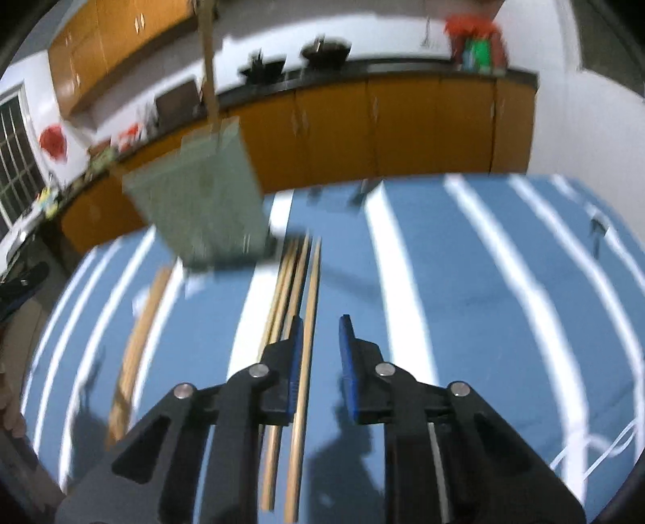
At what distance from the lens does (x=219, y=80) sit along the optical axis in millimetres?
1362

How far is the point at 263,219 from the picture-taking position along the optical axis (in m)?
0.260

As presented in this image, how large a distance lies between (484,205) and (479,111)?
4.256ft

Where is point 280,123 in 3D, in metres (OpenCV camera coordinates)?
(-0.216, -0.747, 1.167)

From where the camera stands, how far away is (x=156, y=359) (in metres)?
0.198

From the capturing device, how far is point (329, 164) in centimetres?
134.9

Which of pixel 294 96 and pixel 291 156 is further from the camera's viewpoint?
pixel 291 156

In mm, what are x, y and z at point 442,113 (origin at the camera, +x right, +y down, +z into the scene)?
(675, -833, 1072)

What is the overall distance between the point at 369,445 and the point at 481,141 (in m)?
1.648

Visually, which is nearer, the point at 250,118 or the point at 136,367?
the point at 136,367

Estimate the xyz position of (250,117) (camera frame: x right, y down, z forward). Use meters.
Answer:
(-0.375, -0.784, 1.130)

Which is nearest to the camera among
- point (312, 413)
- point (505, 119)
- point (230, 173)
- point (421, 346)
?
point (312, 413)

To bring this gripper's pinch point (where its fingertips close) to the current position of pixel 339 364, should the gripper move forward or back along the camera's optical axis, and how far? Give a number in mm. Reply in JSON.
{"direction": "forward", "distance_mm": 43}

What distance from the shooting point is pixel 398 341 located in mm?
176

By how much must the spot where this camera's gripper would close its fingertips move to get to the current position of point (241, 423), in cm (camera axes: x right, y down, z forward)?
(-2.2, 0.7, -7.6)

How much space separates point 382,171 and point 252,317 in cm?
136.3

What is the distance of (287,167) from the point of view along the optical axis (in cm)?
135.7

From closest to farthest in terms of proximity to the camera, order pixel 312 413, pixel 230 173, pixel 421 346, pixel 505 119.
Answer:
pixel 312 413
pixel 421 346
pixel 230 173
pixel 505 119

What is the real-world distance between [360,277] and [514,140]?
1.703 meters

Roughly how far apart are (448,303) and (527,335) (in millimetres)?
80

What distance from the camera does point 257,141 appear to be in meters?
1.237

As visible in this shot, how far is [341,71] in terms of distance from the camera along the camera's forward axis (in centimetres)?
106.3

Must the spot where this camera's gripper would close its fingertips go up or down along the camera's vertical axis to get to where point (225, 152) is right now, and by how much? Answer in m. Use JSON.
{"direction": "up", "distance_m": 0.127}

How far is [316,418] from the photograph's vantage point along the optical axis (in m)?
0.145

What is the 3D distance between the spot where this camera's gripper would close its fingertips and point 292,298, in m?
0.097

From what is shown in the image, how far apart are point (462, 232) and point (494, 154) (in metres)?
1.503

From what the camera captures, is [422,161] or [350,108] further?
[422,161]
